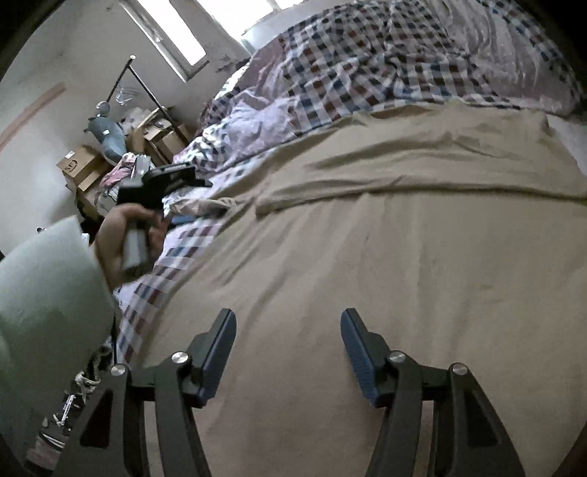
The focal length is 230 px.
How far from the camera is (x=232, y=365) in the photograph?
0.503 feet

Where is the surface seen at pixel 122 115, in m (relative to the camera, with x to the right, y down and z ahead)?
(-1.250, -1.045, 1.096)

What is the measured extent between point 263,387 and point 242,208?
26.5 cm

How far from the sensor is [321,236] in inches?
8.37

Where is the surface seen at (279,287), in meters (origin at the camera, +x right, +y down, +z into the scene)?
(-0.009, 0.027, 0.191)

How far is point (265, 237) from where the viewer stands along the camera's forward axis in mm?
260

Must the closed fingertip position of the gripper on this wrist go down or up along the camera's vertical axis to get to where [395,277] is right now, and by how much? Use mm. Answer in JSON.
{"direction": "up", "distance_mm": 21}

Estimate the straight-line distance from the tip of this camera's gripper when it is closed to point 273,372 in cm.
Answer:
4.4

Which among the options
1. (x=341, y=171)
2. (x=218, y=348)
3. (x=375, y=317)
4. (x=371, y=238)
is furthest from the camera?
(x=341, y=171)

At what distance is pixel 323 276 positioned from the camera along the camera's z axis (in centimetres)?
17.8

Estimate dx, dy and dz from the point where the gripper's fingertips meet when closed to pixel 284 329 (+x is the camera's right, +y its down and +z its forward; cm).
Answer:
(-0.5, 1.7, 2.8)

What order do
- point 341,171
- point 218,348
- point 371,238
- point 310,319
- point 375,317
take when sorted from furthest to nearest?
1. point 341,171
2. point 371,238
3. point 310,319
4. point 375,317
5. point 218,348

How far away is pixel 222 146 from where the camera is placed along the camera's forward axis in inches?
23.52

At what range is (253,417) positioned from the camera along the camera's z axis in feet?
0.388

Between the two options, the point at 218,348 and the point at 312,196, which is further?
the point at 312,196

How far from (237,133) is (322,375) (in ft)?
2.054

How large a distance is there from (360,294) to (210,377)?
0.113 metres

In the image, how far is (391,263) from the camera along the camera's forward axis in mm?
155

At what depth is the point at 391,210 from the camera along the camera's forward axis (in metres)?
0.188

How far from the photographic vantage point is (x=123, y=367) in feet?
0.198

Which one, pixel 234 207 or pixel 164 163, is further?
pixel 164 163

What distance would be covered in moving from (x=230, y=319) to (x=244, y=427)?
3.21 inches

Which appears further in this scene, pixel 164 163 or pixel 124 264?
pixel 164 163

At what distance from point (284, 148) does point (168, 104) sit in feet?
4.719

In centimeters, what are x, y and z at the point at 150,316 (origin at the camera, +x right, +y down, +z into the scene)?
(-18.9, 8.3, 25.8)

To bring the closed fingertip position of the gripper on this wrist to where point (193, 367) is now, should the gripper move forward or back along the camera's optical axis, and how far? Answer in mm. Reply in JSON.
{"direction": "back", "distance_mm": 60}

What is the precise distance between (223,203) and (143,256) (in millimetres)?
183
